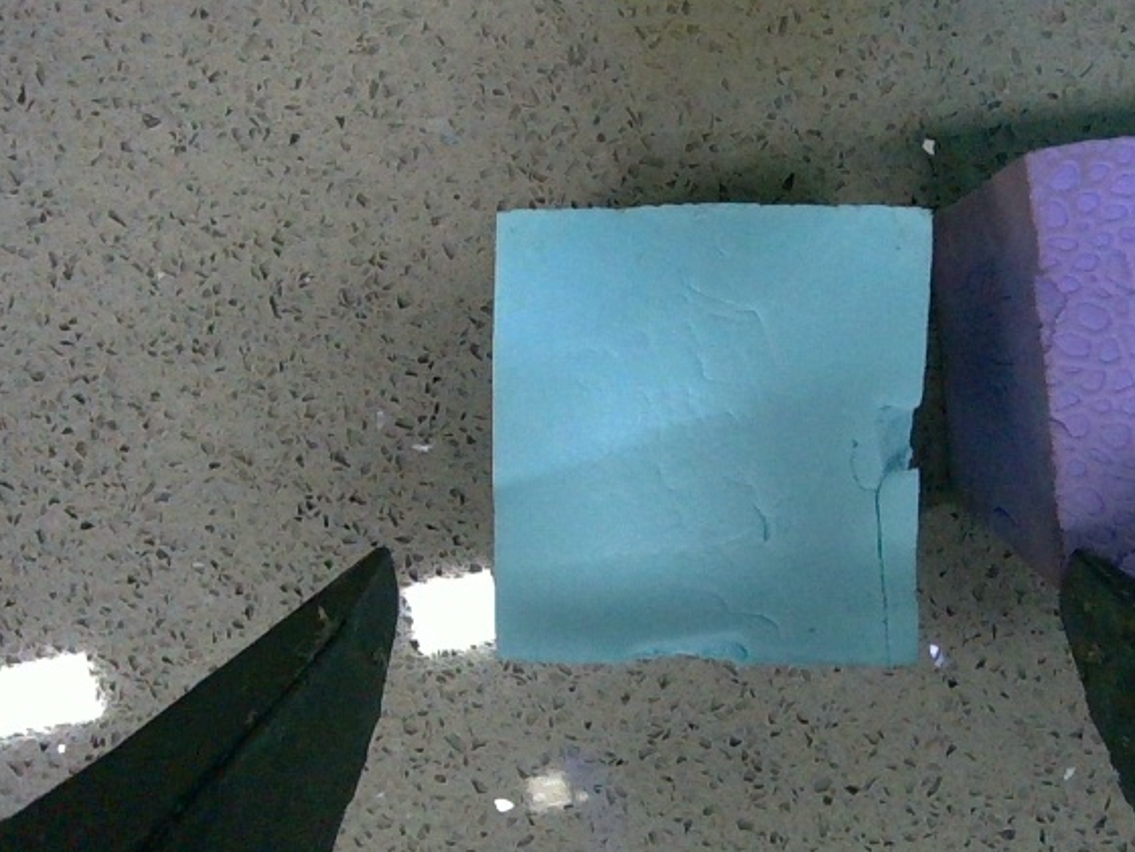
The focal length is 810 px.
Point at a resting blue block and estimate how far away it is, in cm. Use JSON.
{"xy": [708, 368], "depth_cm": 10.0}
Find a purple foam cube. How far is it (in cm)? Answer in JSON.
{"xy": [1117, 289], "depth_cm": 9.5}
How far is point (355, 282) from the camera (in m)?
0.158
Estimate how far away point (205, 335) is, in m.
0.160
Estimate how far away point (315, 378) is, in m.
0.159
